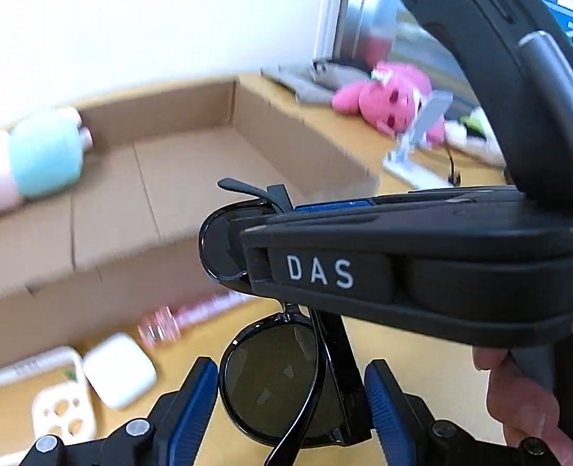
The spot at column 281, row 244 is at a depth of 8cm.
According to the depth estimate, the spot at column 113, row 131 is 41cm from the camera.
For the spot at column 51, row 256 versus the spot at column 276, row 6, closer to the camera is the spot at column 51, row 256.
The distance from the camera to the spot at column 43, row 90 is 62cm.
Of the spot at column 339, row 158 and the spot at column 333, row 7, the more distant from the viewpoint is the spot at column 333, row 7.
